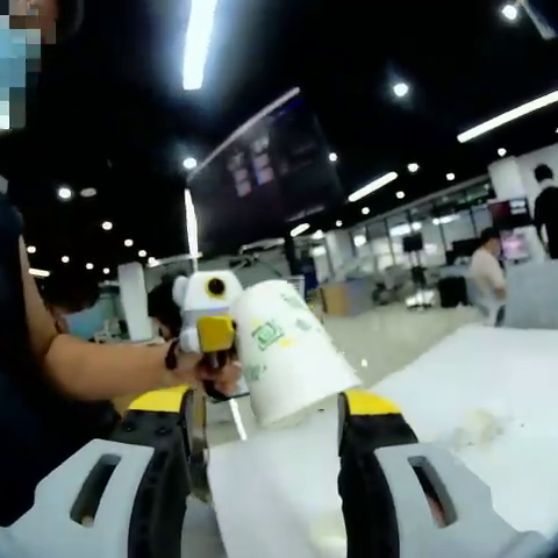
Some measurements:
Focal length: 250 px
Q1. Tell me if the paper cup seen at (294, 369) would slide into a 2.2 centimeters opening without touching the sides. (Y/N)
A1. N

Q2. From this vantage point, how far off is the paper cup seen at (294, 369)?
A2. 12.4 centimeters

